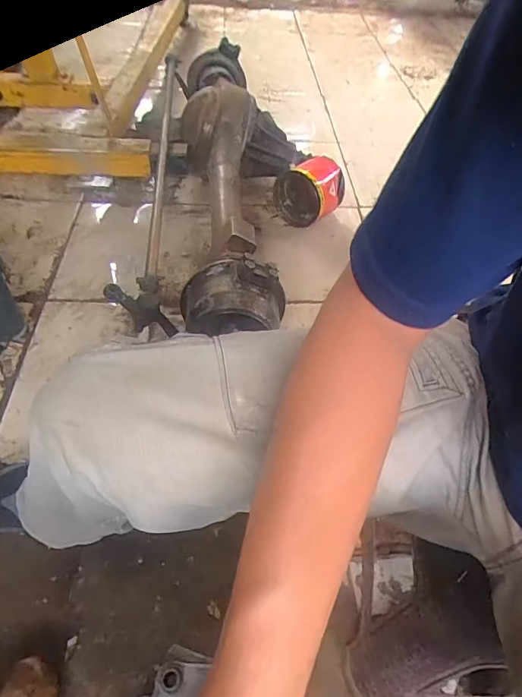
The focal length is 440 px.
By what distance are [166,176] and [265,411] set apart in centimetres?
102.7

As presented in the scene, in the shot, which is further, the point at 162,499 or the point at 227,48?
the point at 227,48

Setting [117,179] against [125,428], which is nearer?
[125,428]

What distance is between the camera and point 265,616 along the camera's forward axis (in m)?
0.20

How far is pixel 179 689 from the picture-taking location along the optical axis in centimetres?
37.3

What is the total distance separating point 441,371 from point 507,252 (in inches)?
5.33

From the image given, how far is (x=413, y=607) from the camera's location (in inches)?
17.58

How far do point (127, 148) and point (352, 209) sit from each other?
657 millimetres

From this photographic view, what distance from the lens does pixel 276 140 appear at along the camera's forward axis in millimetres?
1223

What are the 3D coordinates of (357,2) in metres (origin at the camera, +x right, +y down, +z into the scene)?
(0.461, -1.649, 2.100)

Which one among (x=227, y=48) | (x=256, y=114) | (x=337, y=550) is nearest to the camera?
(x=337, y=550)

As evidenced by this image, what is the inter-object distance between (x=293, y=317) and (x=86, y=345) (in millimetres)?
476

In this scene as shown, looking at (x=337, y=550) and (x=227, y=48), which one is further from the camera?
(x=227, y=48)

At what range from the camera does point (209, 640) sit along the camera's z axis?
0.60 meters

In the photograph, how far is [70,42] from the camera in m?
1.26

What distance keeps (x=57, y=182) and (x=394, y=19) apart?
2095mm

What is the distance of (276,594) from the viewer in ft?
0.65

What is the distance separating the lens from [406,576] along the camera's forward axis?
675mm

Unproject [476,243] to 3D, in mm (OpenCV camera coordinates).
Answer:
(109, -53, 223)

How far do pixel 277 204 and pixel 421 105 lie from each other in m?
1.12

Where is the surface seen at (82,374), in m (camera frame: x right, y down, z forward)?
(-0.114, 0.017, 0.282)

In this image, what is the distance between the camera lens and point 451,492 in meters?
0.37

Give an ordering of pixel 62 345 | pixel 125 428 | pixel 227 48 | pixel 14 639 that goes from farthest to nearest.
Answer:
pixel 227 48
pixel 62 345
pixel 14 639
pixel 125 428
